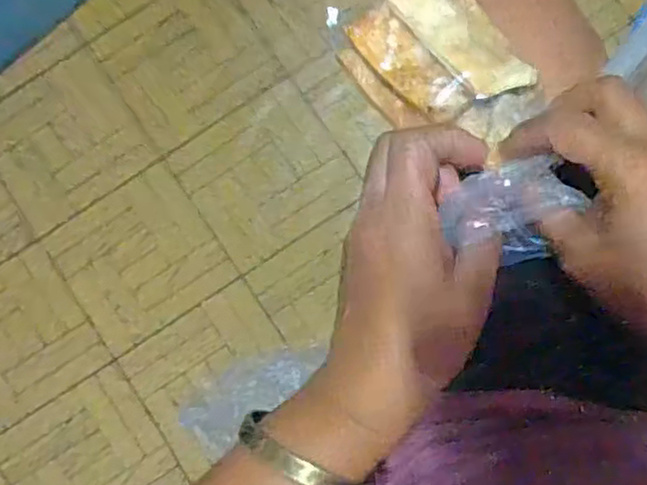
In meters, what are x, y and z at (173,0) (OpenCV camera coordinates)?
(-0.202, -0.348, 1.024)

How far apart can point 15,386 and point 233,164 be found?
42.7cm

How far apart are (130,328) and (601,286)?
32.75 inches

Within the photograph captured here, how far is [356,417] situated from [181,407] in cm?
76.6

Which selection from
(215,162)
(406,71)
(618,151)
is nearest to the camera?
(618,151)

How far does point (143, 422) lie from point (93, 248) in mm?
253

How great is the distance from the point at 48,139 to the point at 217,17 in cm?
28.6

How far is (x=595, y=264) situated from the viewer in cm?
27.9

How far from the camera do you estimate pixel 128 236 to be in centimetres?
102.8

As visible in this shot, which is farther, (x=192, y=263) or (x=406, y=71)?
(x=192, y=263)

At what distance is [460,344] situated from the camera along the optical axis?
0.29 m

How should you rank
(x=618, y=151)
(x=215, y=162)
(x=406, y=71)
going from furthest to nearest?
1. (x=215, y=162)
2. (x=406, y=71)
3. (x=618, y=151)

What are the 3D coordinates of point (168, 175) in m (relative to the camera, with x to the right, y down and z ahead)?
(-0.204, -0.096, 1.012)

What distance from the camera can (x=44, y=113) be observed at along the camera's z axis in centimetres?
105.1

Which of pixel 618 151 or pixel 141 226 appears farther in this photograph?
pixel 141 226

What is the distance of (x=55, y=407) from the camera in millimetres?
1033

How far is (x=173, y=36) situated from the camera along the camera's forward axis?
1.03 meters

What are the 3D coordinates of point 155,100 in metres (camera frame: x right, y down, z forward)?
(-0.226, -0.204, 1.031)

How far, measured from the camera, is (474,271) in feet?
0.94

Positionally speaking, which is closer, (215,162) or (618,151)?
(618,151)

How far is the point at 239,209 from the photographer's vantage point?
0.98 m

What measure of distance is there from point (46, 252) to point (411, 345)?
88.2cm

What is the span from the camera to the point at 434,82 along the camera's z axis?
353 mm
